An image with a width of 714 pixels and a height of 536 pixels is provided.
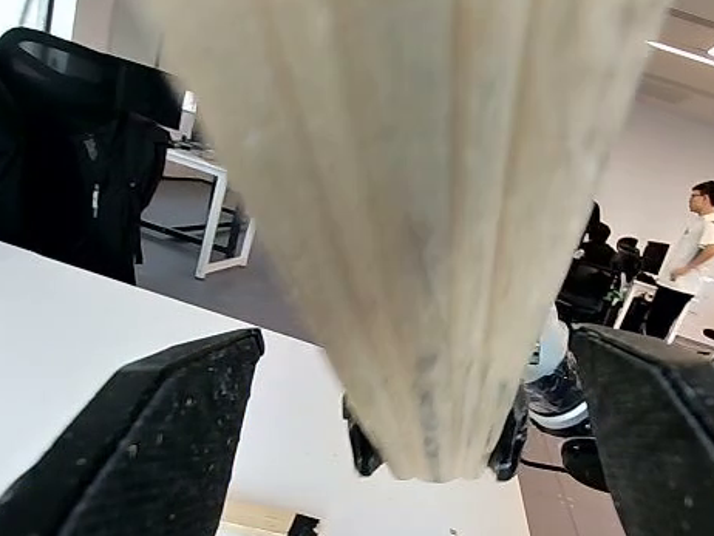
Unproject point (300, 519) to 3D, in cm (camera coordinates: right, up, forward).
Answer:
(-4.4, -19.6, 35.5)

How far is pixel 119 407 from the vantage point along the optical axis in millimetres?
64

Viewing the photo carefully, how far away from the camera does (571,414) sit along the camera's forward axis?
34.5cm

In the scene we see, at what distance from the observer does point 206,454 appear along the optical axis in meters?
0.077

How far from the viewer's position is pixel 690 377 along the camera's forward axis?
0.060 meters

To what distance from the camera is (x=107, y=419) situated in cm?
6.2

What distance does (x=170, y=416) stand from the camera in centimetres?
6.8

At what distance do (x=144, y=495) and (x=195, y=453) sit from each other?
0.044 feet

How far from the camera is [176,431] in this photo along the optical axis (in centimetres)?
6.9

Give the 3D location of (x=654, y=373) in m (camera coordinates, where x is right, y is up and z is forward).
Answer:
(0.043, -0.015, 0.064)

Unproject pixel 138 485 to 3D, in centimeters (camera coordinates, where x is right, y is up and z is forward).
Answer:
(-2.7, -2.7, 5.9)

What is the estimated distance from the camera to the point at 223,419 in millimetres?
83

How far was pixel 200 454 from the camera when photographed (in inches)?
2.96
